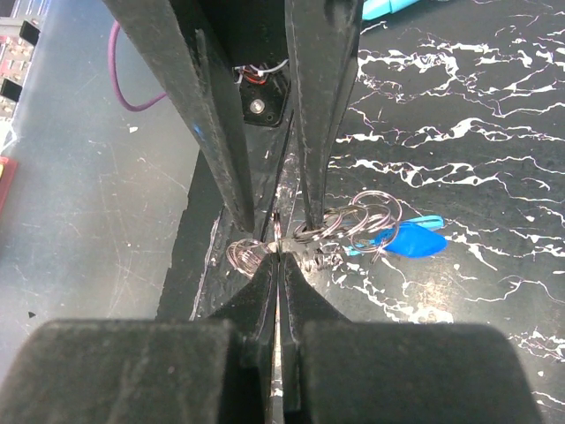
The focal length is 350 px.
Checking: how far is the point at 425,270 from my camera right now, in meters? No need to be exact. 0.38 m
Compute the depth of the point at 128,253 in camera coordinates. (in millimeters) 492 mm
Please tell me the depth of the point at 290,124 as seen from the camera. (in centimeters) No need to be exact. 46 cm
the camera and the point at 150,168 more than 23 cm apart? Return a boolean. True
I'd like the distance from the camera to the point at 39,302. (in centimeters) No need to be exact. 52 cm
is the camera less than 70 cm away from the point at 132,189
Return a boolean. True
